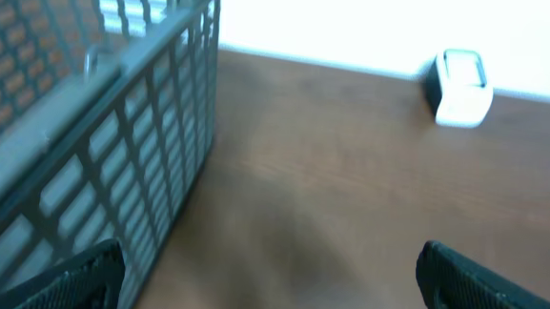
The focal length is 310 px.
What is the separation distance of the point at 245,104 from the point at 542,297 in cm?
49.3

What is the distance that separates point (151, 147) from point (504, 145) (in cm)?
58.9

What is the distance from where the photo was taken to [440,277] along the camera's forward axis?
0.085 metres

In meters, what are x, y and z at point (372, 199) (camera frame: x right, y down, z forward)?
(0.139, 0.065, 0.448)

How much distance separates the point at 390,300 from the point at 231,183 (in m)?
0.248

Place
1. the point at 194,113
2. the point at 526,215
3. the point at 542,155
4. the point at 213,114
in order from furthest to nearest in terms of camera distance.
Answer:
the point at 542,155, the point at 526,215, the point at 213,114, the point at 194,113

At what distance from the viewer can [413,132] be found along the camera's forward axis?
552 millimetres

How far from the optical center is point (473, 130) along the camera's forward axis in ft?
1.868

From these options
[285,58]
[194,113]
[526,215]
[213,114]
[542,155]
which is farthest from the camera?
[285,58]

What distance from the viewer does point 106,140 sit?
0.564 ft

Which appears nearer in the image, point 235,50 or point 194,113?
point 194,113

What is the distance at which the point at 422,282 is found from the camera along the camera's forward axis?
94mm

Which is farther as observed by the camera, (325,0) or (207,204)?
(325,0)

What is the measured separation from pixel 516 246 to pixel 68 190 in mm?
512

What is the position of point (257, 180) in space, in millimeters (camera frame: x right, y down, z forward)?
(-25, 38, 452)

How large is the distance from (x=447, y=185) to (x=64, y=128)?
1.647ft

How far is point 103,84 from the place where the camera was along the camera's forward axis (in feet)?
0.450

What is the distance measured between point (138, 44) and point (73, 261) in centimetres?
13.8

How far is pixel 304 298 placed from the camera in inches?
13.78

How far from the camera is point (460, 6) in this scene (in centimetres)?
56.4

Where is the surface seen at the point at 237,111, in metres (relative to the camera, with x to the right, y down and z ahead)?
(-0.067, -0.078, 0.551)

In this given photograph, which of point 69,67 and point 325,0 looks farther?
point 325,0

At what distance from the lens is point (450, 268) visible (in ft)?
0.263
